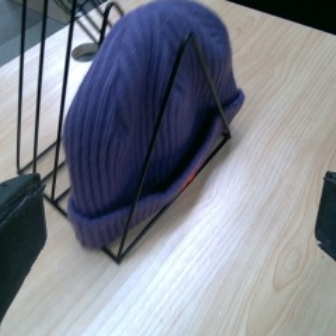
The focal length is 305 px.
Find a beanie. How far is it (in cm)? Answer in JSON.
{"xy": [144, 119], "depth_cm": 21.4}
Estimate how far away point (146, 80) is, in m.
0.19
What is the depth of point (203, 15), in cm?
21.7
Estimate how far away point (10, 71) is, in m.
0.45
